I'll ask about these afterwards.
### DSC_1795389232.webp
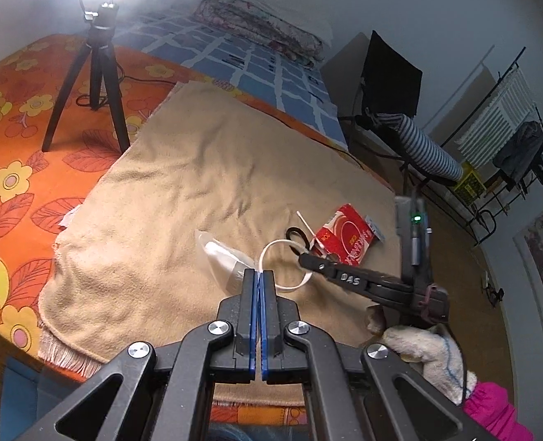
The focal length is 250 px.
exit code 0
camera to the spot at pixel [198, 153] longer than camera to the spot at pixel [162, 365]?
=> yes
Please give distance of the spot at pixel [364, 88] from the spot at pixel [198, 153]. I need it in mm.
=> My estimate is 1310 mm.
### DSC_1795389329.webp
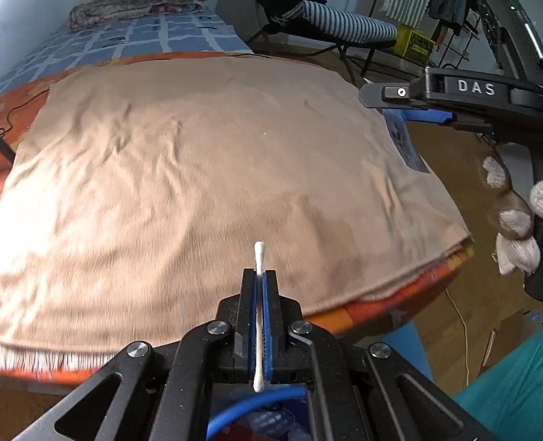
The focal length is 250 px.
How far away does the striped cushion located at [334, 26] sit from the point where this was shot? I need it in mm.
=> Its depth is about 806 mm.
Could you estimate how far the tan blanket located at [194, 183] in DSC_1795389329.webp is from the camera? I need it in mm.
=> Approximately 256 mm.
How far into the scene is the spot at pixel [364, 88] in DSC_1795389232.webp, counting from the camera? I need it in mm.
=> Approximately 1269 mm.
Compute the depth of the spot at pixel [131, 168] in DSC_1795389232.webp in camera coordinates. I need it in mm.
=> The camera is 278 mm from the spot at pixel [131, 168] in DSC_1795389232.webp.
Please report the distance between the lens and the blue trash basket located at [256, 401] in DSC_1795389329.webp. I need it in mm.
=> Its depth is about 200 mm.
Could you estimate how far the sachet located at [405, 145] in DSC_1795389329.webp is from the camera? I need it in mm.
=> 179 mm, roughly.
